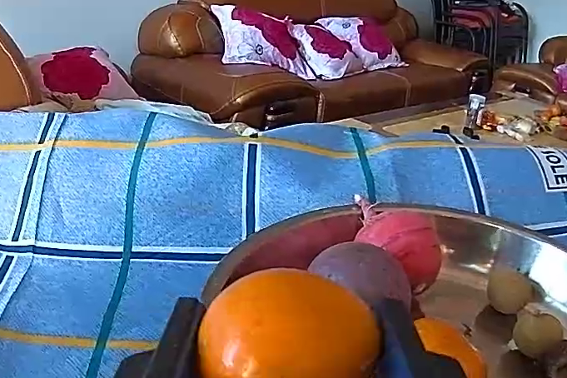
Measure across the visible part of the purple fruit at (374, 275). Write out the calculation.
Physical size ~ 4.7 cm
Endpoints: (325, 249), (412, 295)
Size in pixels = sqrt((412 - 325)**2 + (295 - 249)**2) = 98 px
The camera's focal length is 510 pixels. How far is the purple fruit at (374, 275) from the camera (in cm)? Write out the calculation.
Depth = focal length * physical size / size in pixels = 510 * 4.7 / 98 = 24.5 cm
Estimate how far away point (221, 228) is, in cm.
32.3
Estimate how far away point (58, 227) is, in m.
0.31
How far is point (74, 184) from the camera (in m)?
0.33
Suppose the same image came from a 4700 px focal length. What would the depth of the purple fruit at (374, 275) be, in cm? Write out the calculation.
Depth = focal length * physical size / size in pixels = 4700 * 4.7 / 98 = 225.4 cm
